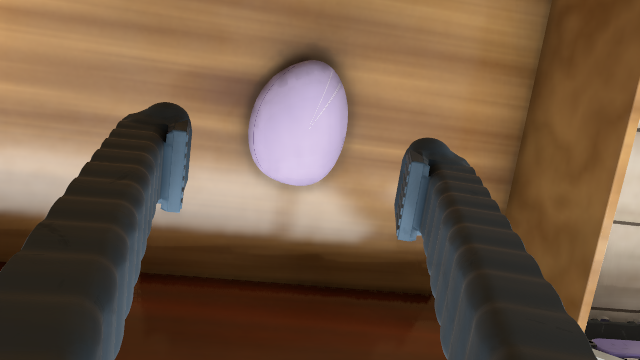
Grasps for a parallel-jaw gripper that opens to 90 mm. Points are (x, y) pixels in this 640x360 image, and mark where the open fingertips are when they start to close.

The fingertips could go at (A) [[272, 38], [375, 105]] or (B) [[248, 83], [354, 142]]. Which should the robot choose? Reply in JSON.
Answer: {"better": "B", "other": "slips"}

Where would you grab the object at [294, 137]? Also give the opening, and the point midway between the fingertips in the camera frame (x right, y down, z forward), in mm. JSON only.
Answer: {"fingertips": [[235, 107], [356, 131]], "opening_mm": 90, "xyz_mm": [-16, -43, 434]}

